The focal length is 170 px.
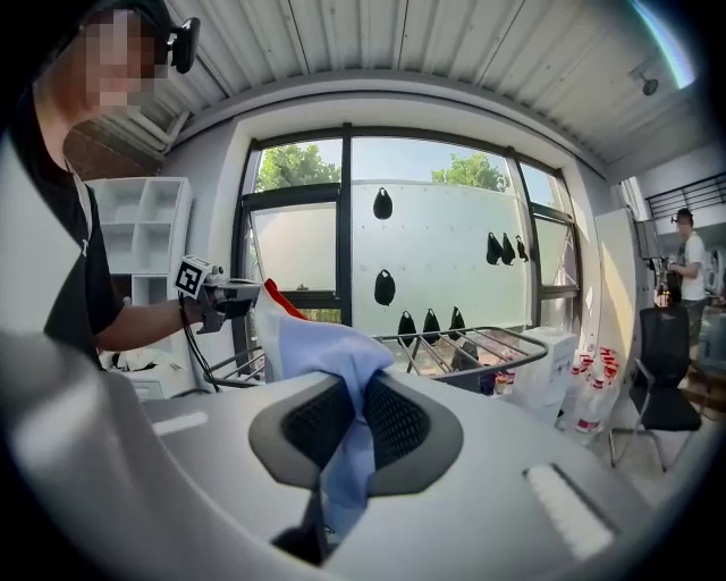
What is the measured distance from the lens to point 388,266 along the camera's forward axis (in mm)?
1243

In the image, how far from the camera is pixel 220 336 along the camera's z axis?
1.007 meters

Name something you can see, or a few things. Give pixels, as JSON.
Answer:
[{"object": "drying rack", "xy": [477, 335]}]

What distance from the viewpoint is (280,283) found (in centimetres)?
133.7

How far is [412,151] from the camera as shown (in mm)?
1248

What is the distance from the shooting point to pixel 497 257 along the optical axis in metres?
1.216

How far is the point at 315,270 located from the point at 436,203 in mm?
1093

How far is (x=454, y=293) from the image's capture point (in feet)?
4.039

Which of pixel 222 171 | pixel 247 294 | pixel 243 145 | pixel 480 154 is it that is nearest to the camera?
pixel 247 294

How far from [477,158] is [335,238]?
5.085 ft

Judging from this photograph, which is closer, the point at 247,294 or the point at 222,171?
the point at 247,294

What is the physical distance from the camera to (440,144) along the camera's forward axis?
1245mm

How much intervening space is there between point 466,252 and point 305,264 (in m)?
1.282

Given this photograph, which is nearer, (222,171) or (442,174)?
(222,171)

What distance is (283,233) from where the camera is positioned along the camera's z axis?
1.321 meters

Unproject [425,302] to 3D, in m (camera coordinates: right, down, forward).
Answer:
(0.464, 0.140, 1.234)

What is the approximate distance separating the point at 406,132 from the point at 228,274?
6.292 ft

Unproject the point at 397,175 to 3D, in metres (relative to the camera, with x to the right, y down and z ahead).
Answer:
(0.275, -0.881, 1.247)
